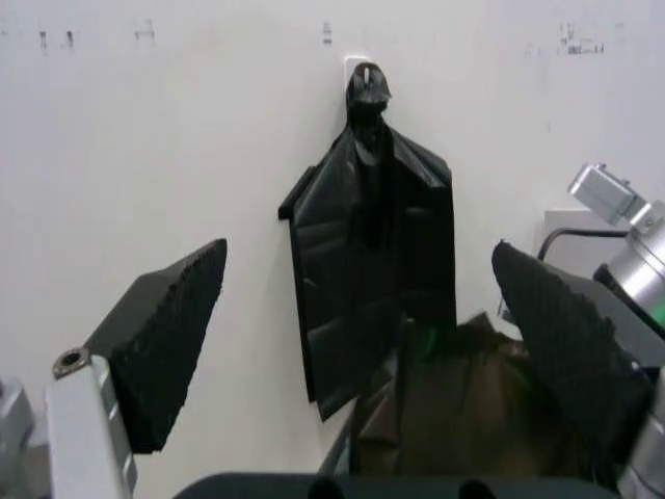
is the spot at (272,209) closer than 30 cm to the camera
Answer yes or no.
No
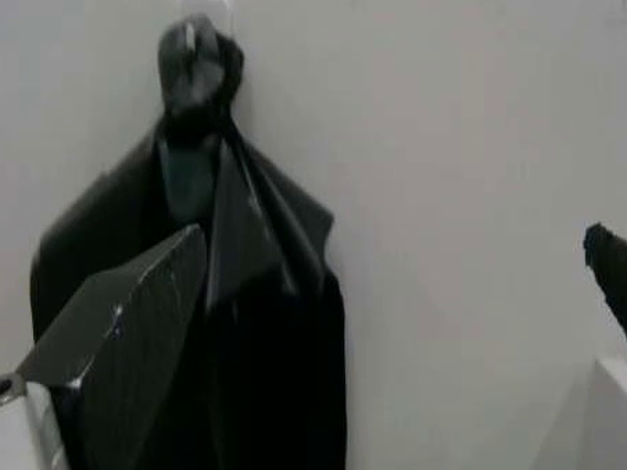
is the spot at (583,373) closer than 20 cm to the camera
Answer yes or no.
No
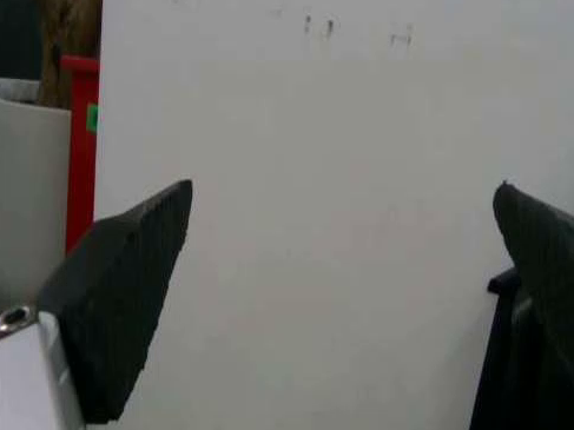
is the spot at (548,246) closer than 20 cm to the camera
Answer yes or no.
Yes
